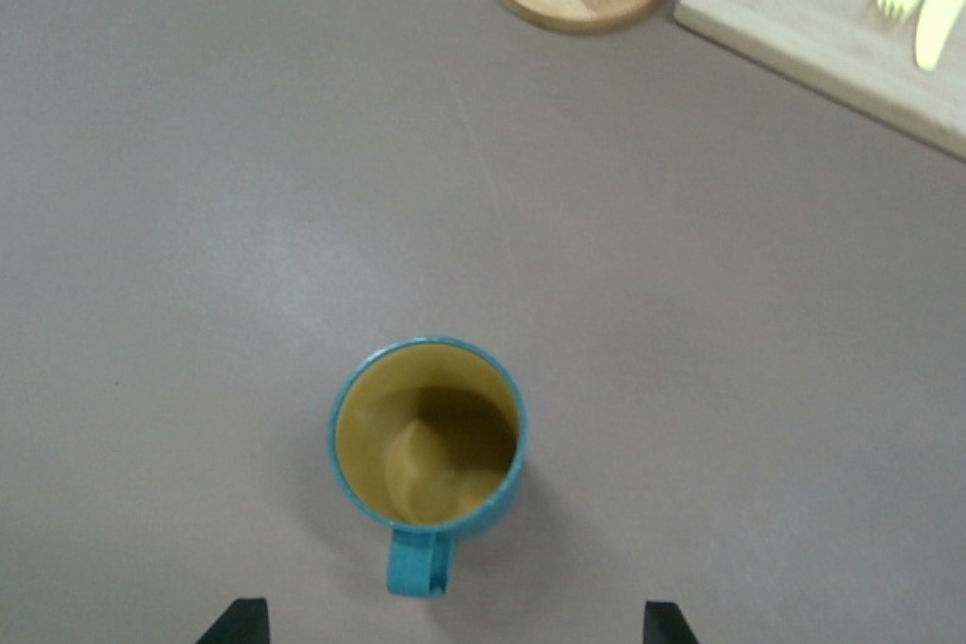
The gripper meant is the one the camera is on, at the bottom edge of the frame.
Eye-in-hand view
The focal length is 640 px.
how much do we shift the wrist sideways to center the fingers on the cup at (430, 421)
Reply in plain English.

Just about 2.7 cm left.

Measured only along the gripper's pointing direction, how far away from the fingertips is the cup at (430, 421)? Reply in plain English.

19.9 cm forward.

Seen from my wrist camera, is the cup at (430, 421) above or below my line, and how far? Reply in plain English.

You need 3.1 cm up.

